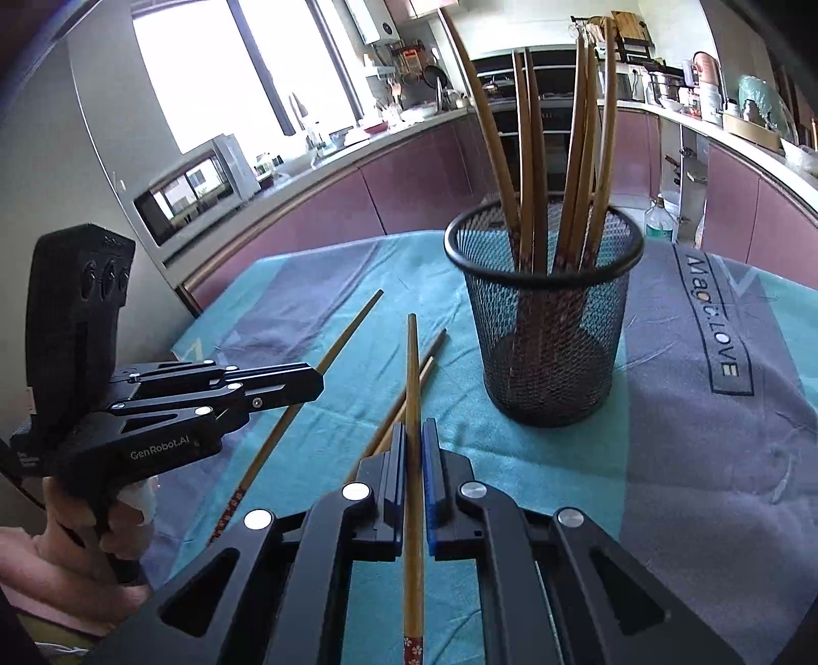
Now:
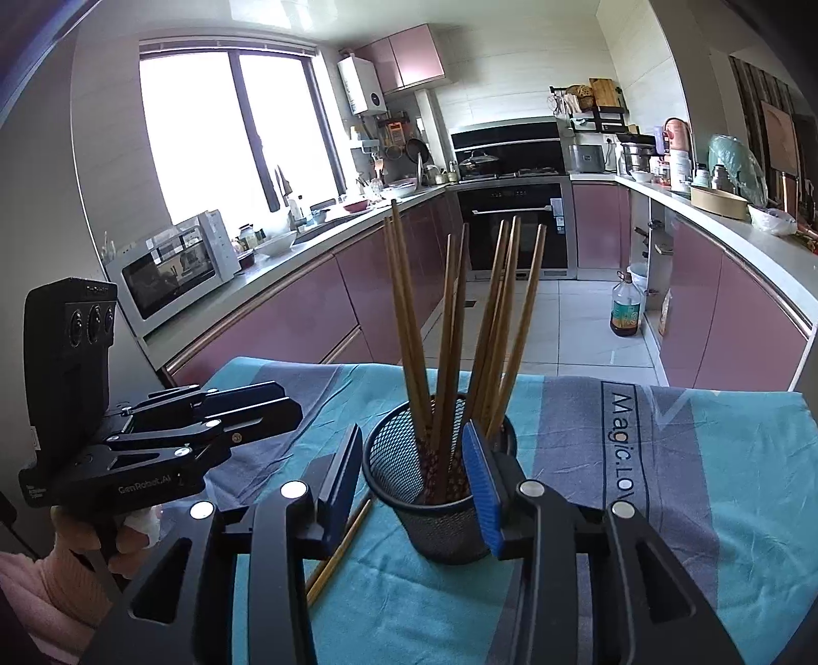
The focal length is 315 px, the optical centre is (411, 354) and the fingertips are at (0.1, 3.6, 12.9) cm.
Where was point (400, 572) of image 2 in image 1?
[483, 443]
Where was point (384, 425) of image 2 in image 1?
[465, 222]
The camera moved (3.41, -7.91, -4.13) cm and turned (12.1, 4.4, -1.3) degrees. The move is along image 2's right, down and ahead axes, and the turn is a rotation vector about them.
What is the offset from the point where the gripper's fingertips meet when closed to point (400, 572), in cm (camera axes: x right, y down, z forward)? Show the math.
In image 1: (483, 443)
Lens distortion: too large to triangulate
Estimated depth ≈ 19.2 cm
Right of the camera ≈ -0.8 cm
Down from the camera ≈ 16.1 cm
Offset = (right, down, depth) - fingertips = (-0.8, 16.1, 19.2) - (0.1, 3.6, 12.9) = (-0.9, 12.5, 6.3) cm
Would the fingertips close on that exact spot? no
